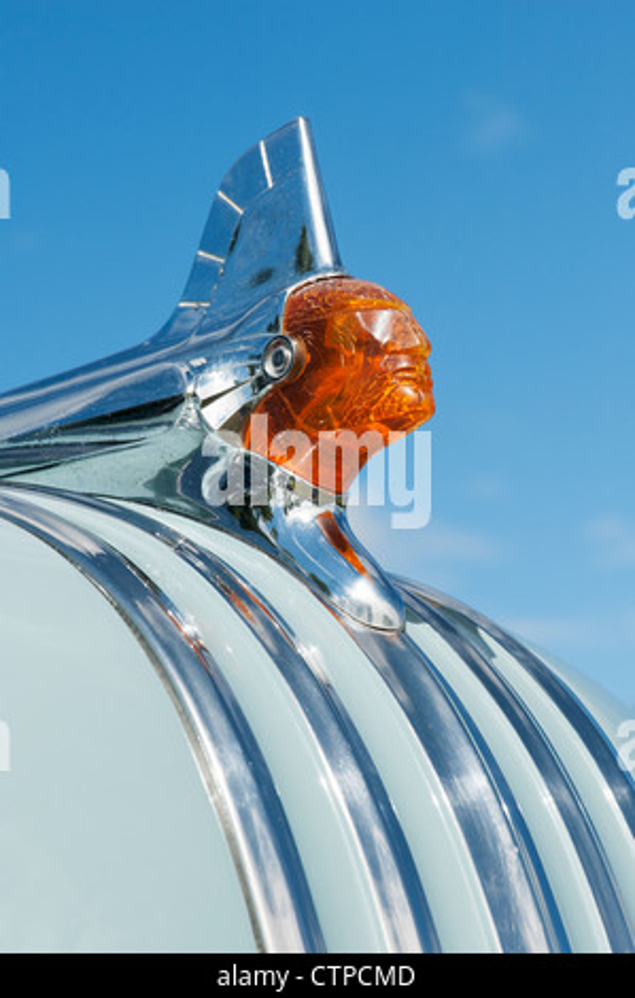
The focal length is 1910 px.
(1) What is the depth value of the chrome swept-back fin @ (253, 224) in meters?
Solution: 0.581
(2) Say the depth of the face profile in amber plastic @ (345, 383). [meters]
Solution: 0.543
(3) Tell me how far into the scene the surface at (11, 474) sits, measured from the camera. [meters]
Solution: 0.577
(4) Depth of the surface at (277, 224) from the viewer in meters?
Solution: 0.575
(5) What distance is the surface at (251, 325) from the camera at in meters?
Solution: 0.558
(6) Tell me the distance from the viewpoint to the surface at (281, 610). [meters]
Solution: 0.509
